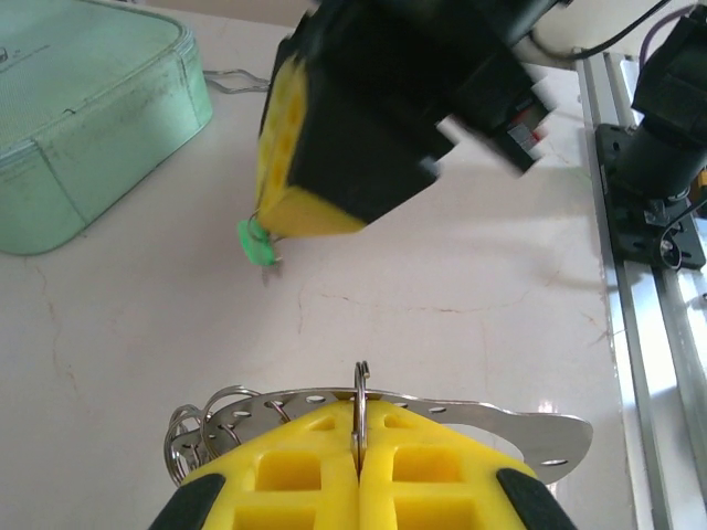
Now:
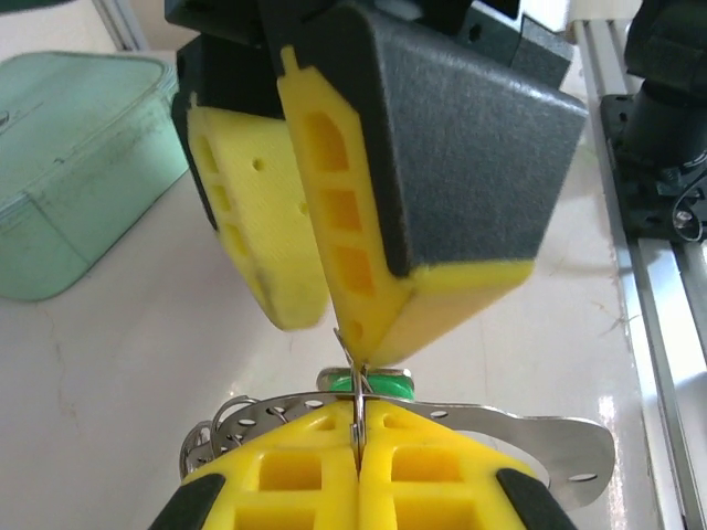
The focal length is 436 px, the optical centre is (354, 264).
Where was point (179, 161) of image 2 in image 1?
[186, 128]
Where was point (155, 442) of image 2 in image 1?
[159, 411]
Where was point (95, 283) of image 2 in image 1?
[91, 243]
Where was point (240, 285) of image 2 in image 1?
[247, 262]
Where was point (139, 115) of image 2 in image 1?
[155, 75]
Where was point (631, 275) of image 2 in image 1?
[616, 293]
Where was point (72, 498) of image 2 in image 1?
[70, 461]
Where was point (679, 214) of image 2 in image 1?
[663, 243]
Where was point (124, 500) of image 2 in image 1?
[126, 467]
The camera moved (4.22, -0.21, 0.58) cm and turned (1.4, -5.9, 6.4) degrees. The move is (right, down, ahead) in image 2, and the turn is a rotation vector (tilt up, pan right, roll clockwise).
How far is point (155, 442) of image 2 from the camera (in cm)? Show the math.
Match in image 1: (159, 411)
Lens distortion: small
With the camera's turn undone = (159, 411) rotated by (-1.4, 5.9, -6.4) degrees = (226, 435)
Shift in x = 226 - 155 = 71 px
Pixels from centre = 226 - 354 = -128 px
Depth = (focal length * move right - pixels from centre * move ahead) / shift = (436 * 4.22 - (-128) * 0.58) / 71 = (1839.92 - (-74.24)) / 71 = 1914.16 / 71 = 27.0 cm
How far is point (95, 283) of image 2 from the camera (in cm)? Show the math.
Match in image 1: (91, 243)
Lens distortion: small
With the camera's turn undone = (91, 243) rotated by (-1.4, 5.9, -6.4) degrees = (149, 280)
Shift in x = 149 - 95 = 54 px
Pixels from centre = 149 - 354 = -205 px
Depth = (focal length * move right - pixels from centre * move ahead) / shift = (436 * 4.22 - (-205) * 0.58) / 54 = (1839.92 - (-118.9)) / 54 = 1958.82 / 54 = 36.3 cm
